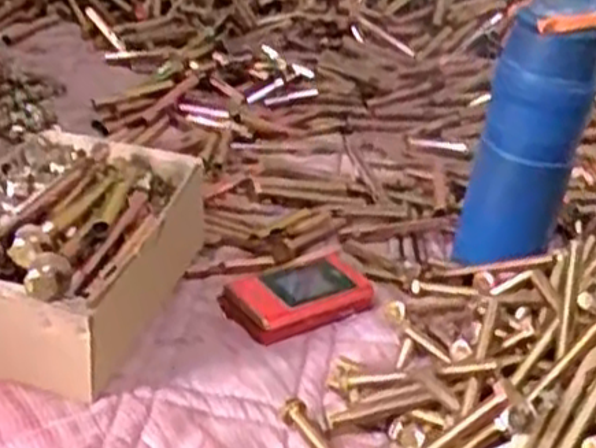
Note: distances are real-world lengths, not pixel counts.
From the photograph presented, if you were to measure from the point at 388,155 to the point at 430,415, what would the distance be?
0.432m

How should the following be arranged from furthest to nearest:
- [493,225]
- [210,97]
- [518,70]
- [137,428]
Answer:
1. [210,97]
2. [493,225]
3. [518,70]
4. [137,428]

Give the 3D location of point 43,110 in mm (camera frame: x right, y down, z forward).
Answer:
(-237, -106, 891)

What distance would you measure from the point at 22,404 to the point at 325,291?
223mm

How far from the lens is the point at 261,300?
644 mm

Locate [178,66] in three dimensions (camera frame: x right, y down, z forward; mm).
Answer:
(-122, -161, 973)

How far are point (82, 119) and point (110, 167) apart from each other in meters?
0.277

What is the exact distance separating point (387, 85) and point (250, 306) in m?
0.451

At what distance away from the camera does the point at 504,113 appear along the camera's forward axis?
27.85 inches

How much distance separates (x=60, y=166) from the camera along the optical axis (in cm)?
66.3

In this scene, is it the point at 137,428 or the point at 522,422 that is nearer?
the point at 522,422

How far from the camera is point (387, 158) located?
37.32 inches

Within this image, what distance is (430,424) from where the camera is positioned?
1.824 ft

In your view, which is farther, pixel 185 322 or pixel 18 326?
pixel 185 322

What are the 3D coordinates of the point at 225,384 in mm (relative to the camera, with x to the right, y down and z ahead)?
(-45, 100, 595)

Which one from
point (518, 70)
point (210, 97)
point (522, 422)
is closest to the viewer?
point (522, 422)

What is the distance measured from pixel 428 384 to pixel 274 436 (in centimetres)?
9.7

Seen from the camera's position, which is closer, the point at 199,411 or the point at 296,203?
the point at 199,411

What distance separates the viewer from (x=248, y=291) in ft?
2.132

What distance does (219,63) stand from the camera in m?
1.021

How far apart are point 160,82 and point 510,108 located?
0.388m

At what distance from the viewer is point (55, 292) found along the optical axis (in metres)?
0.536

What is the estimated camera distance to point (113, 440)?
0.537m
